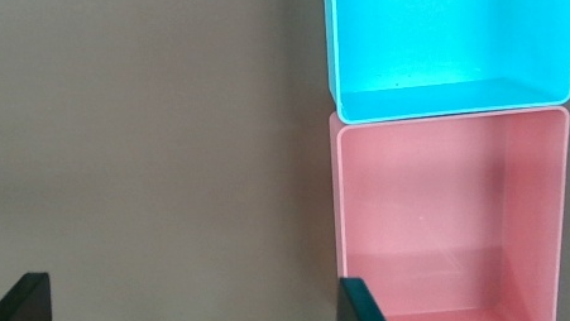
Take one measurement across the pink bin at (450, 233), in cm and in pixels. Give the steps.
Physical size ≈ 24.9 cm
Opposite edges: (337, 244), (562, 238)
Apparent size = √((562 − 337)² + (244 − 238)²) = 225 px
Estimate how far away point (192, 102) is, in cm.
60.4
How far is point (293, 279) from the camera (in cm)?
65.8
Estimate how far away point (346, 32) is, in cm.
58.1
